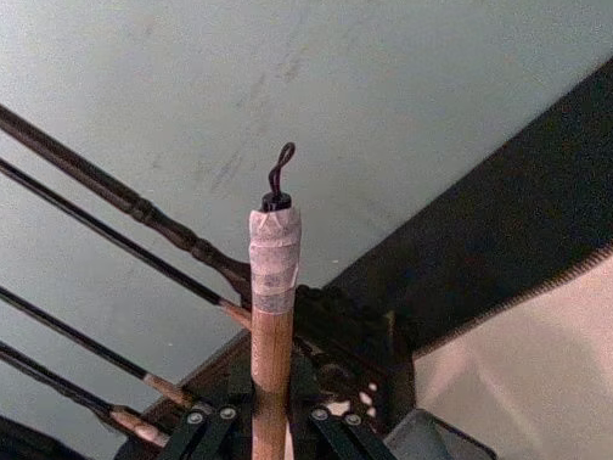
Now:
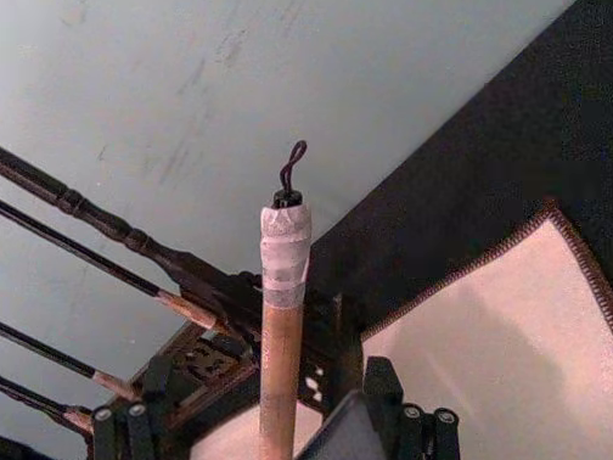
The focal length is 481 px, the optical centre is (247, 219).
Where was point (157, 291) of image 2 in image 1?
[218, 300]
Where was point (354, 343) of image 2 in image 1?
[405, 361]
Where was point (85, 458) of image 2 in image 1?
[114, 456]
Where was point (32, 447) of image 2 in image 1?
[62, 441]
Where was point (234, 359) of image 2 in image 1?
hidden
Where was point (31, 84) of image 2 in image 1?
[94, 93]
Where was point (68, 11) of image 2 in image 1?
[136, 25]
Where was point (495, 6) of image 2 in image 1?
[563, 30]
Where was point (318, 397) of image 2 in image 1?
[371, 412]
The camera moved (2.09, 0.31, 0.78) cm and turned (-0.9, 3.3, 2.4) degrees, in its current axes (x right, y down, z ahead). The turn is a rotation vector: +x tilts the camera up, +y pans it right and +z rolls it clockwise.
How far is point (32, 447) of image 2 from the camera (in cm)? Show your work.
In image 1: (62, 441)
Lens distortion: small
With the camera's turn undone = (62, 441) rotated by (0.9, -3.3, -2.4) degrees = (41, 445)
Shift in x = 41 - 32 = 9 px, too small to triangulate
Depth ≈ 98.2 cm
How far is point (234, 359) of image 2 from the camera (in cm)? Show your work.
In image 1: hidden, so can't triangulate
Depth ≈ 32.1 cm
